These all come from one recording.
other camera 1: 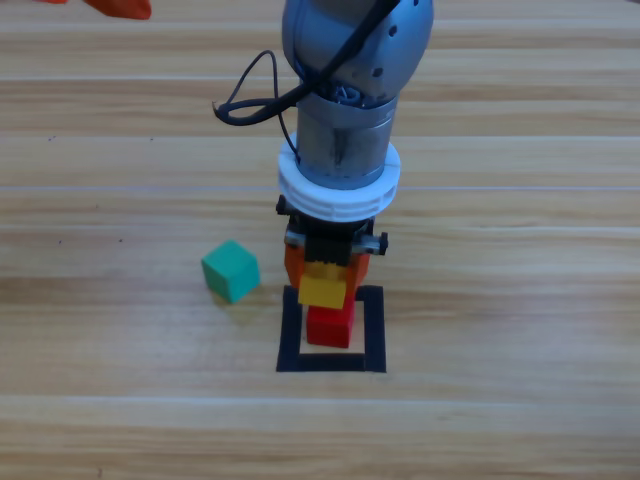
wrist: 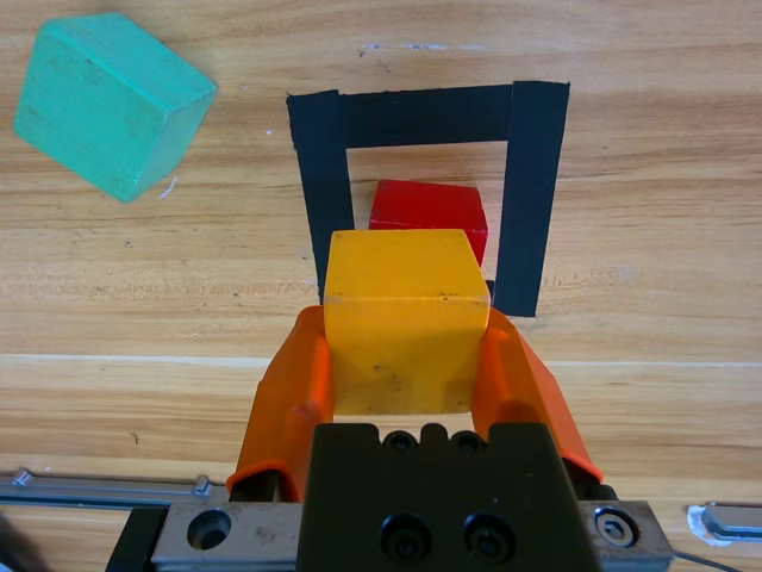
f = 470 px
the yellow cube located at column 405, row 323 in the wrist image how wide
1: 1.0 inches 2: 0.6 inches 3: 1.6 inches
3
